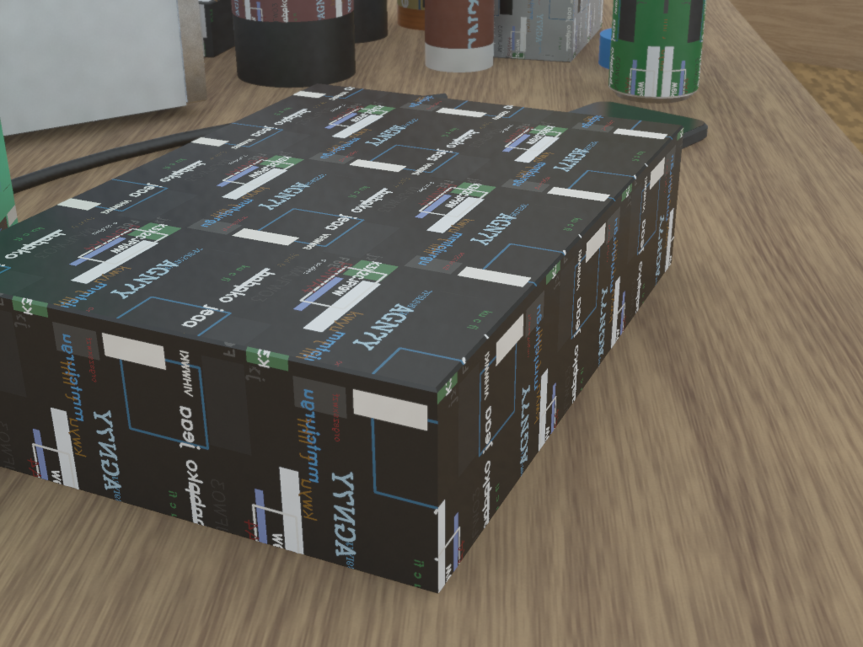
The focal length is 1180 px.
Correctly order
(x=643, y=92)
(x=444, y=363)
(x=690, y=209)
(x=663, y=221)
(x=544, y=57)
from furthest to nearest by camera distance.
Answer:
(x=544, y=57)
(x=643, y=92)
(x=690, y=209)
(x=663, y=221)
(x=444, y=363)

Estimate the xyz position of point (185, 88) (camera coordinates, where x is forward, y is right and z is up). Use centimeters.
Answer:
(65.6, -13.7, 13.1)

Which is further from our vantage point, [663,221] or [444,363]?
[663,221]

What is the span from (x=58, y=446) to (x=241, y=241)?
0.077m

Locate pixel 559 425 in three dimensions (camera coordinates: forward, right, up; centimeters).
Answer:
(35.8, 3.9, -3.1)

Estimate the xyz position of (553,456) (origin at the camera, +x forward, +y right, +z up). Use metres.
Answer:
(0.343, 0.035, -0.039)

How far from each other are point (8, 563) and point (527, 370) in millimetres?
144

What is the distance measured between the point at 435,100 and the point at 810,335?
0.175 metres

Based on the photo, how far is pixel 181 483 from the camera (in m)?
0.309

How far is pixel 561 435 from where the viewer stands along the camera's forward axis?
1.157 feet

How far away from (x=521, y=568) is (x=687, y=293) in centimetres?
18.2

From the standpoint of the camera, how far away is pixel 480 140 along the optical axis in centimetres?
42.9

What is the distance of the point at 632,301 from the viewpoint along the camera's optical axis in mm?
419

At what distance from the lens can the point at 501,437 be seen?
0.309 metres

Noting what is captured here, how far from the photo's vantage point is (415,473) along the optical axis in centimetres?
27.3

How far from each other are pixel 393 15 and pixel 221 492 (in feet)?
2.232

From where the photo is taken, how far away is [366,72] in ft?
2.480

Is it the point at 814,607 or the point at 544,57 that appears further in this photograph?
the point at 544,57

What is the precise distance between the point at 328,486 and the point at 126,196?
0.461 ft

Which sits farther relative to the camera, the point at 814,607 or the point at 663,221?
the point at 663,221

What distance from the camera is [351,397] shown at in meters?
0.272

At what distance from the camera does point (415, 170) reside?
1.306ft

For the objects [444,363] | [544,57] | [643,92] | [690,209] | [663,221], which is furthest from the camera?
[544,57]
